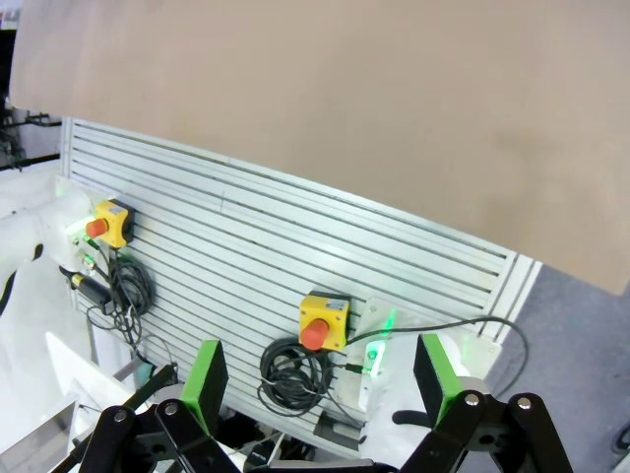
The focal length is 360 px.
The spot at pixel [618, 186] appears at a camera distance of 28.5cm.
The spot at pixel [196, 201] appears at a camera distance of 63.5cm.
The spot at pixel [329, 240] appears at a camera distance of 57.0cm.
